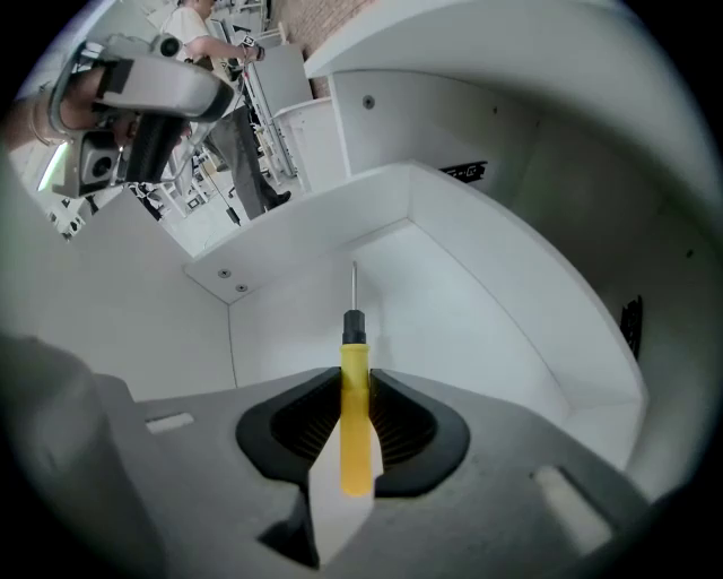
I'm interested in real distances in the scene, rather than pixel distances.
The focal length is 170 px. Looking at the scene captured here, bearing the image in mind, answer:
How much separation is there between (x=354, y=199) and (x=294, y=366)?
193mm

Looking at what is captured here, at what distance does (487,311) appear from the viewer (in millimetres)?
152

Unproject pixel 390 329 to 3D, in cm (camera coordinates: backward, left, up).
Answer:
(-16.3, -3.1, -4.0)

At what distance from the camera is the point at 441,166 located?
20.9 centimetres

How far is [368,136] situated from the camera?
15.2 cm

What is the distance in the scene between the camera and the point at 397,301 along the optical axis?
17.6cm

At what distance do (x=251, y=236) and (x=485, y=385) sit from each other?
0.893 ft

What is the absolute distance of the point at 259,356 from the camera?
168 millimetres

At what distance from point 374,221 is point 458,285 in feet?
0.43

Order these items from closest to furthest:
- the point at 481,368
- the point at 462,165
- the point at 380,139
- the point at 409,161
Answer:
1. the point at 481,368
2. the point at 380,139
3. the point at 409,161
4. the point at 462,165

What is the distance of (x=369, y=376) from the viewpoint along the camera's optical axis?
107mm

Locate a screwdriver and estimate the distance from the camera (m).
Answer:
(356, 408), 0.099 m

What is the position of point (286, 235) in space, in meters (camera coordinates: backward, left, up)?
(-0.181, 0.082, 0.060)

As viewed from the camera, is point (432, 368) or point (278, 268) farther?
point (278, 268)

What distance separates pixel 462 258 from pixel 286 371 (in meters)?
0.23

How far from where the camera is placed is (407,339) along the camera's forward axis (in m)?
0.15

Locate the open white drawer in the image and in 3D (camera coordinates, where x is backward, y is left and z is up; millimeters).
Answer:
[475,307], at (-157, -121, -19)

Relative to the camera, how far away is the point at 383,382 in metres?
0.09

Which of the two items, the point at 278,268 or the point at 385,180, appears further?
the point at 278,268
